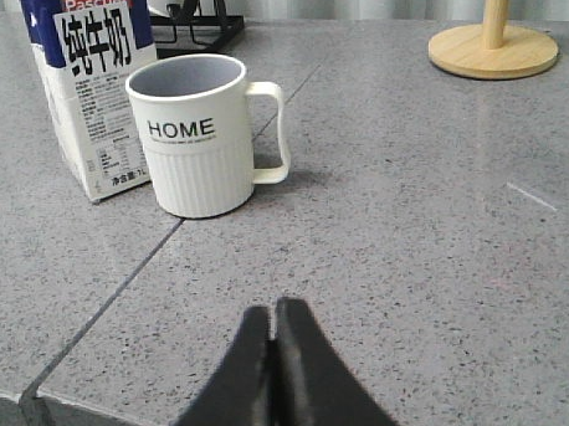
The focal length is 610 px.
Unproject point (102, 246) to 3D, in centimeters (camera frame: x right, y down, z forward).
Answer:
(-12.5, 2.3, 42.0)

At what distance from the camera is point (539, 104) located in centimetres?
54.0

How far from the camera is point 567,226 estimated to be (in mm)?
396

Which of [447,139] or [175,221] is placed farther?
[447,139]

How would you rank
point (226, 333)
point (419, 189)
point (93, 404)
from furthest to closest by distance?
point (419, 189), point (226, 333), point (93, 404)

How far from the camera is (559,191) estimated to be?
42.8 cm

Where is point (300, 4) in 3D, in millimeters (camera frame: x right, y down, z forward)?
(21, -284, 821)

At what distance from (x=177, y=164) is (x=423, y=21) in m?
0.470

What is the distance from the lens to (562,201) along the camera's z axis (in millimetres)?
418

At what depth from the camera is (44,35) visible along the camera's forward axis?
1.272ft

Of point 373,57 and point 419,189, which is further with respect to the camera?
point 373,57

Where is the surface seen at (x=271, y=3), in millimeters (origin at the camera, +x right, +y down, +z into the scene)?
(-18, -289, 831)

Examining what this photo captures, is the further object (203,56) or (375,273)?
(203,56)

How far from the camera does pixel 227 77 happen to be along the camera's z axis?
43.2cm

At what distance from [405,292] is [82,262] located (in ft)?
0.689

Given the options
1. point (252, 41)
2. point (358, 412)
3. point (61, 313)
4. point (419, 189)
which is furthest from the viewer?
point (252, 41)

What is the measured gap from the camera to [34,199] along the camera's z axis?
480mm

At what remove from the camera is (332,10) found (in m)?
0.827

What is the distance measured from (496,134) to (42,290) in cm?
36.2

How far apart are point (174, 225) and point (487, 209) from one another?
216mm

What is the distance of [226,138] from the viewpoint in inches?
16.03

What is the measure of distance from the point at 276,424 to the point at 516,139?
0.449m

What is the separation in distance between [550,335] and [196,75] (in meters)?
0.284
